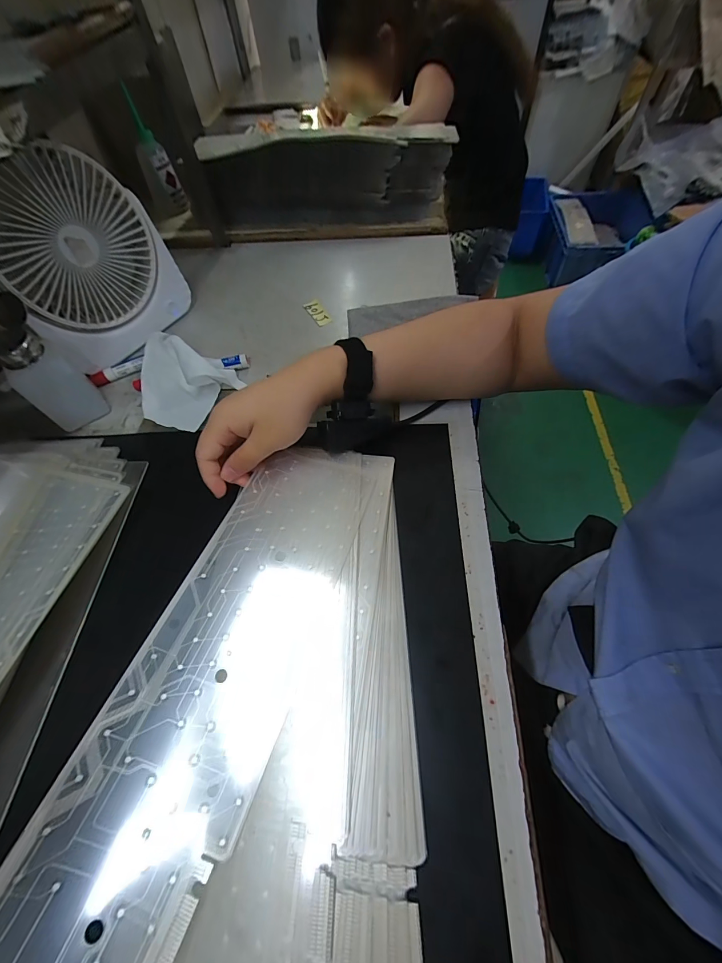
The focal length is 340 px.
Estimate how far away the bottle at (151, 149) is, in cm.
61.3
